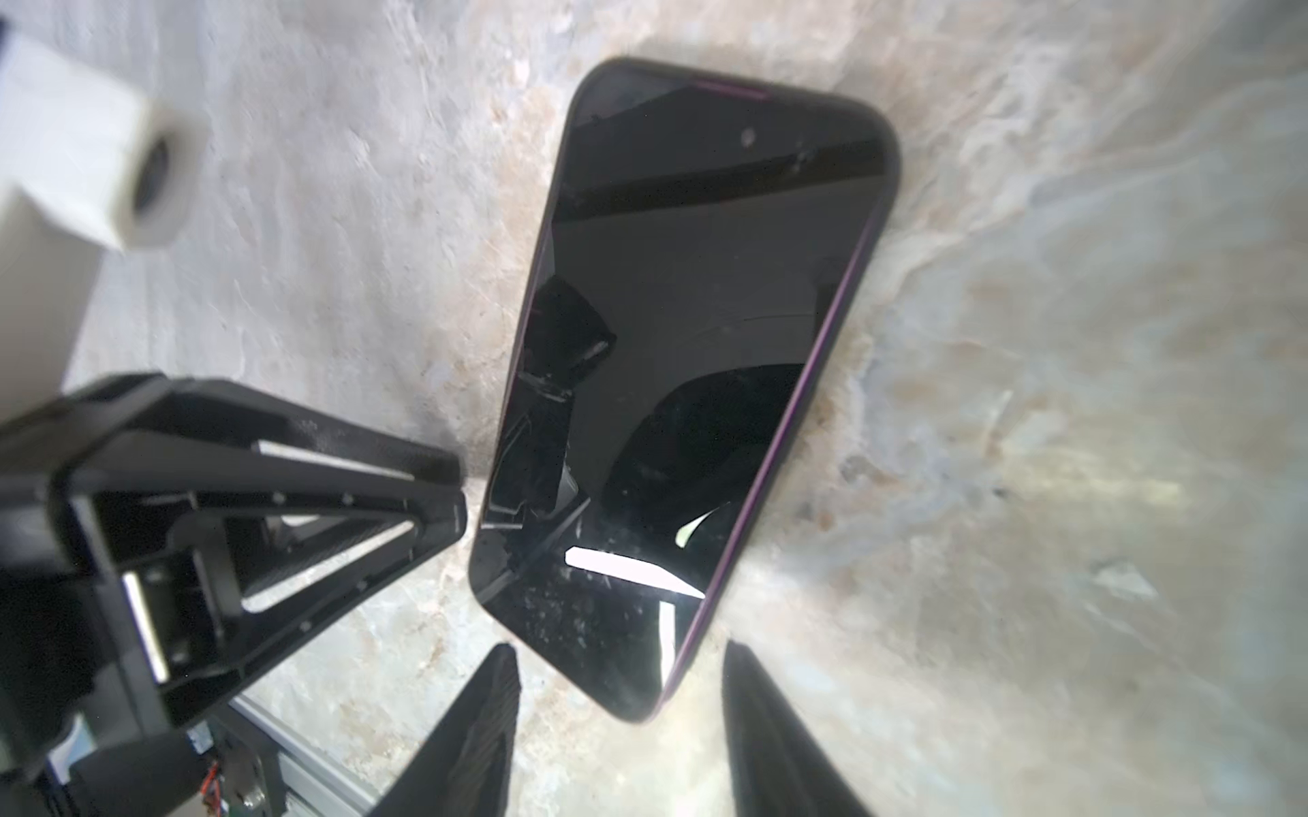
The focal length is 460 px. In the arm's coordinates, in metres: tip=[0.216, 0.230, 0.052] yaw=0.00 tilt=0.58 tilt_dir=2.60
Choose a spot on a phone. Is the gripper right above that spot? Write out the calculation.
Phone: pixel (724, 188)
Where the gripper would land: (668, 598)
Error right in the image ≈ 0.011 m
Error up in the image ≈ 0.092 m
Image right, in the arm's axes = (cos(yaw), sin(yaw)) = (cos(0.00), sin(0.00)) = (1.000, 0.000)
Image up, in the arm's axes = (-sin(yaw), cos(yaw)) = (0.000, 1.000)
Move = error right × image right + error up × image up = 0.011 × (1.000, 0.000) + 0.092 × (0.000, 1.000) = (0.011, 0.092) m
New position = tip + move = (0.216, 0.230) + (0.011, 0.092) = (0.227, 0.322) m
Distance to move = √(0.011² + 0.092²) = 0.093 m
Lined up (within 0.02 m)? 0.093 ≥ 0.02, so no
